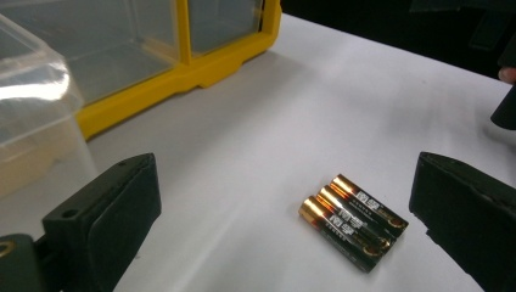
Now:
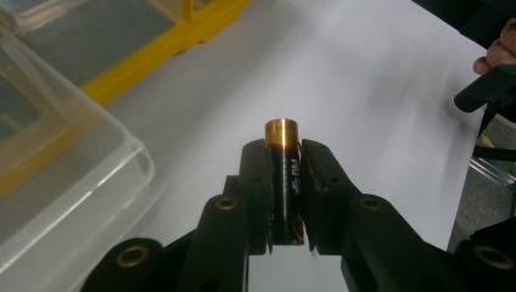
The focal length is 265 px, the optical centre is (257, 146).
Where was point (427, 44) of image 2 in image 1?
[439, 81]
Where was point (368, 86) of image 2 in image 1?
[384, 117]
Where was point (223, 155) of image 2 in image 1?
[219, 185]
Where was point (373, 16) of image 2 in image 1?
[374, 64]
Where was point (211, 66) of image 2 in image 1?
[210, 105]
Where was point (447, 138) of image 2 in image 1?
[501, 162]
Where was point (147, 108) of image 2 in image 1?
[136, 141]
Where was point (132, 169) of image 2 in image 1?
hidden
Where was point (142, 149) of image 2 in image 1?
hidden
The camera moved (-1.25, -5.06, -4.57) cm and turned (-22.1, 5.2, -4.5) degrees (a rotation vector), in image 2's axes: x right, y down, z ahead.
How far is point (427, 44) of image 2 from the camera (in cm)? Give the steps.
Same point in image 1: (439, 81)
Lens distortion: small
Corrected for the turn = (439, 81) rotated by (22.1, -5.2, 4.5) degrees = (442, -20)
Parallax in y = -20 - 44 = -64 px
Pixels from centre = -20 - 146 = -166 px
Depth = (focal length * move down - pixels from centre * move ahead) / parallax = (265 * (-5.06) - (-166) * (-4.57)) / (-64) = (-1340.9 - 758.62) / (-64) = -2099.52 / (-64) = 32.8 cm
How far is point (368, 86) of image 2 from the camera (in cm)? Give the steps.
Same point in image 1: (384, 117)
Lens distortion: small
Corrected for the turn = (384, 117) rotated by (22.1, -5.2, 4.5) degrees = (374, 18)
Parallax in y = 18 - 86 = -68 px
Pixels from centre = 18 - 146 = -128 px
Depth = (focal length * move down - pixels from centre * move ahead) / parallax = (265 * (-5.06) - (-128) * (-4.57)) / (-68) = (-1340.9 - 584.96) / (-68) = -1925.86 / (-68) = 28.3 cm
